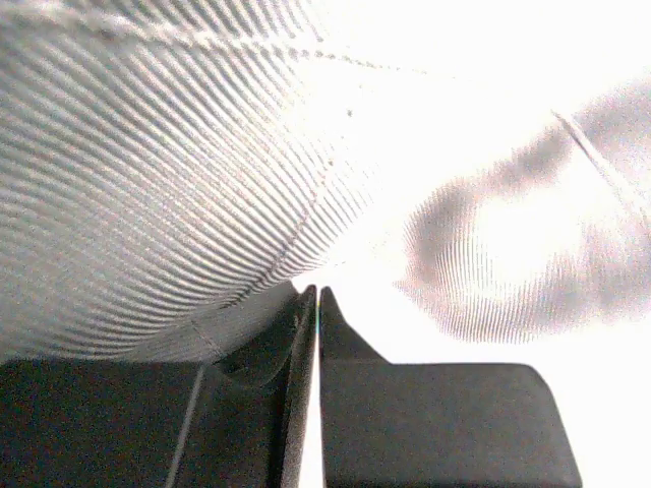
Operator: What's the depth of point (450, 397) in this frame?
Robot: In this image, the depth of point (450, 397) is roughly 0.031m.
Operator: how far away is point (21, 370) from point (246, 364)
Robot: Measured in 3D, the distance from point (246, 364) to point (21, 370) is 0.047m.
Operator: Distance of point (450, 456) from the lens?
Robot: The distance from the camera to point (450, 456) is 0.029m.
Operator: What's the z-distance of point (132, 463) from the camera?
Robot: Point (132, 463) lies at roughly 0.029m from the camera.
